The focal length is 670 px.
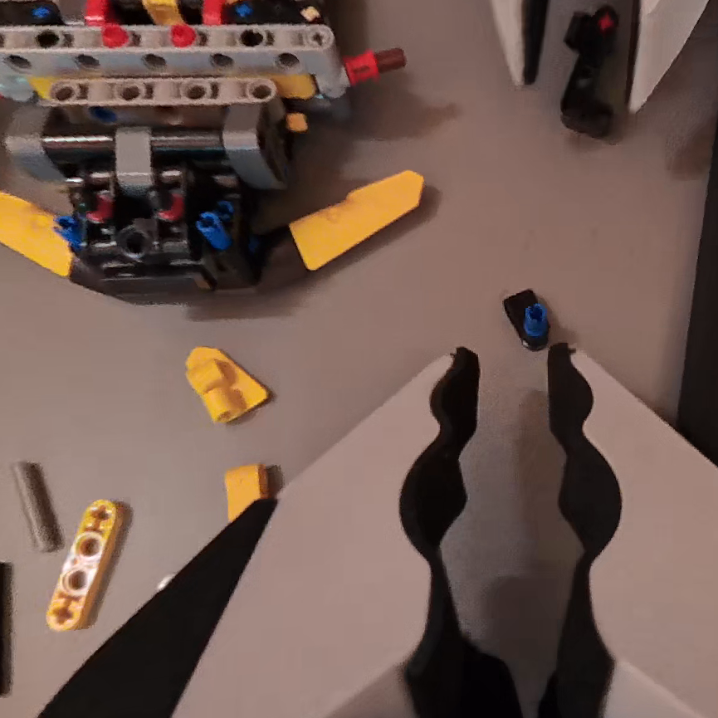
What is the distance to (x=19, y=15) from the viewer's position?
198mm

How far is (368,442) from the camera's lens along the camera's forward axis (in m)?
0.110

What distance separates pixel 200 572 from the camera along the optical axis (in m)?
0.088

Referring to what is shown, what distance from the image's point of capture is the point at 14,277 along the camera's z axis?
214mm

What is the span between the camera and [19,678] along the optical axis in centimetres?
17.5

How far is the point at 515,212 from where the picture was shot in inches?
7.49
